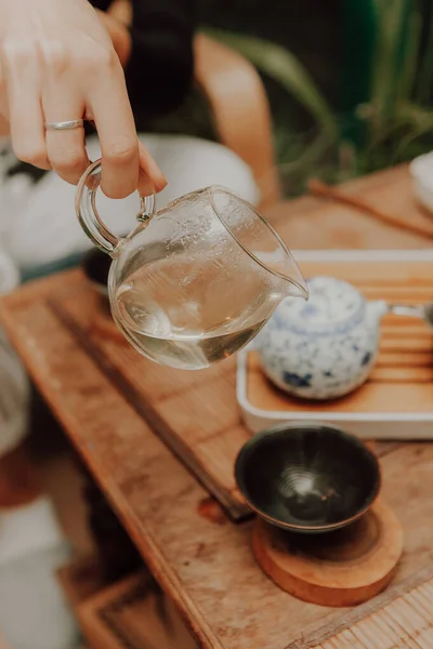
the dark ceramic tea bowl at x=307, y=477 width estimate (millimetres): 86
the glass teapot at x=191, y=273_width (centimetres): 14
